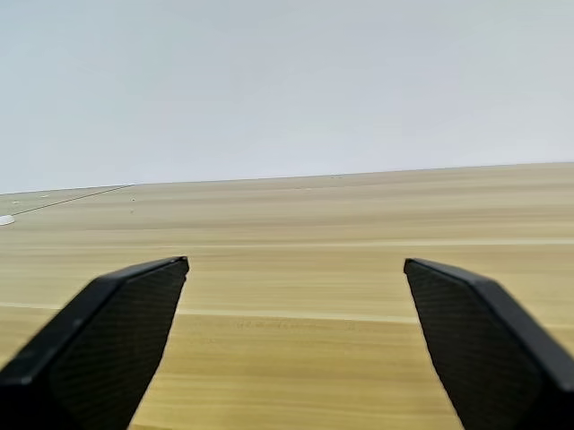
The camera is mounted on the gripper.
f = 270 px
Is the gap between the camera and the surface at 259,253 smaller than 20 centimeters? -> No.
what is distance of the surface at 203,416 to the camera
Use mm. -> 127 millimeters.
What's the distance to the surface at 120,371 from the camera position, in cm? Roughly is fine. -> 6 centimeters.
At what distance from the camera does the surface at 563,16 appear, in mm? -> 407 millimeters.
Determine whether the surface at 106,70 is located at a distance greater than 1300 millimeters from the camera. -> No.
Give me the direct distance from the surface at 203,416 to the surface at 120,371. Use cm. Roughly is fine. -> 8 centimeters.
